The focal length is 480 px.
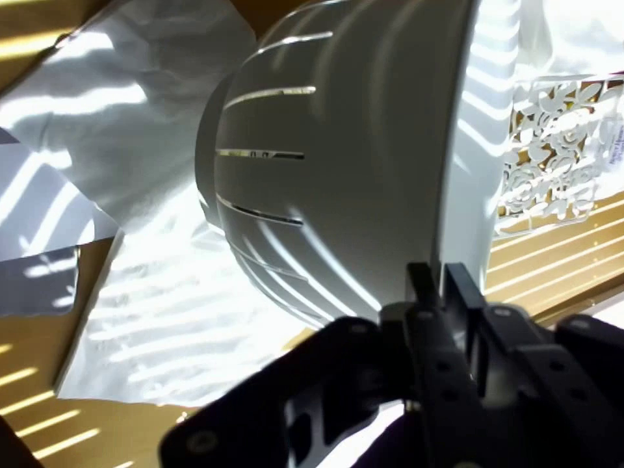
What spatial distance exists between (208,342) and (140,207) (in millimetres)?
142

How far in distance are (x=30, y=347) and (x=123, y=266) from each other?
0.303 ft

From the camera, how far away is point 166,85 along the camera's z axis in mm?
333

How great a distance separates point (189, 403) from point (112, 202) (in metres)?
0.211

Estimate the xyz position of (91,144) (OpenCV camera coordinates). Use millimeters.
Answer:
(-146, -60, 334)

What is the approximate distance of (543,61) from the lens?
410mm

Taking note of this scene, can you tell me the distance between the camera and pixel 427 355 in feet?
0.325

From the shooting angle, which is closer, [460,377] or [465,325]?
[460,377]

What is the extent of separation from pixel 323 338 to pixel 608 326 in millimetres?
72

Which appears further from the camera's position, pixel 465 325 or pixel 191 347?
pixel 191 347

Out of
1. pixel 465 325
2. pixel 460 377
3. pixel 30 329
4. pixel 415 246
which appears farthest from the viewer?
pixel 30 329

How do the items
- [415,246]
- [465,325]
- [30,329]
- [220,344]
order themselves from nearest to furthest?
[465,325], [415,246], [30,329], [220,344]

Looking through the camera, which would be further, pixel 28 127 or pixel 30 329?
pixel 30 329

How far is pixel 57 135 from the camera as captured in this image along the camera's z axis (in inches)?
12.80

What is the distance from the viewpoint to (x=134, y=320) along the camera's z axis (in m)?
0.395

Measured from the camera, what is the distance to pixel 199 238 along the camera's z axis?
38.6cm

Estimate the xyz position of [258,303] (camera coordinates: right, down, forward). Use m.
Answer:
(-0.047, 0.062, 0.434)

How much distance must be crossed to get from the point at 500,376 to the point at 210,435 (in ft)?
0.219

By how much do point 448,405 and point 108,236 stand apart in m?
0.326

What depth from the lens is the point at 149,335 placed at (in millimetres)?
407

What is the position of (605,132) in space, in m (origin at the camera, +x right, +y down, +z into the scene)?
(0.312, -0.109, 0.483)

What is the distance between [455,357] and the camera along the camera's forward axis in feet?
0.323

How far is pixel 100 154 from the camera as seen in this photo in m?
0.339
